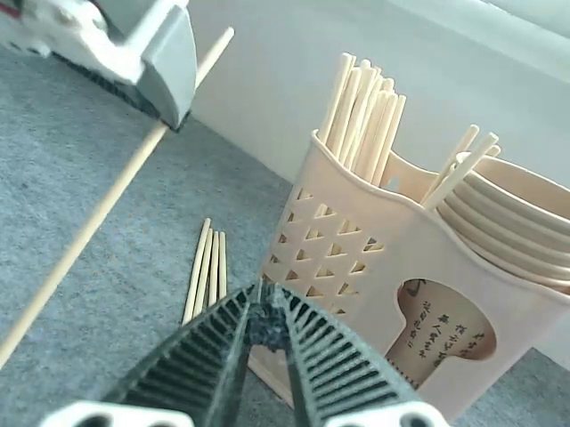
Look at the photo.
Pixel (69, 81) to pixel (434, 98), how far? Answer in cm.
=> 46.6
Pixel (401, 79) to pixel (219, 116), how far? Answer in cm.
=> 27.0
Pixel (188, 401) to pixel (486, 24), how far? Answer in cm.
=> 41.7
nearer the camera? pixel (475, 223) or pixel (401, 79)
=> pixel (475, 223)
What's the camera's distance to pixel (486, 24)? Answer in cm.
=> 37.6
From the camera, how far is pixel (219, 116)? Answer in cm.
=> 58.9
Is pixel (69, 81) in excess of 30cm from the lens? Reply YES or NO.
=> YES.
